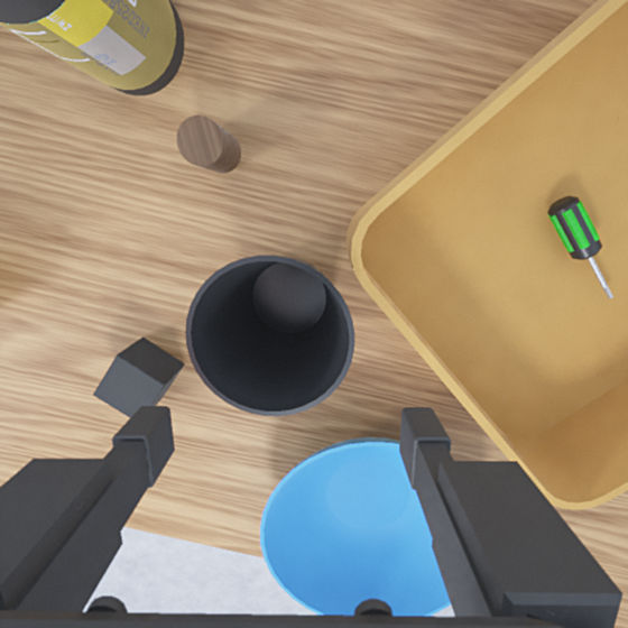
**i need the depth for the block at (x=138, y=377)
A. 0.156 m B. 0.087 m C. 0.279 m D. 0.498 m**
C

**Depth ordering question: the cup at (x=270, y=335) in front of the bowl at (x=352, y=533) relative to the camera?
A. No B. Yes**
B

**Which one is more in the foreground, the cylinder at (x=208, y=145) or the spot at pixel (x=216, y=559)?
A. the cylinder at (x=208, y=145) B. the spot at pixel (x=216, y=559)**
A

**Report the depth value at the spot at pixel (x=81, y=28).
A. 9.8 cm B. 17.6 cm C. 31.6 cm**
B

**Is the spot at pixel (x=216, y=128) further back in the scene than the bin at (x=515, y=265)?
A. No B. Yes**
A

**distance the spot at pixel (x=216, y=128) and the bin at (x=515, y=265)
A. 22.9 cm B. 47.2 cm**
A

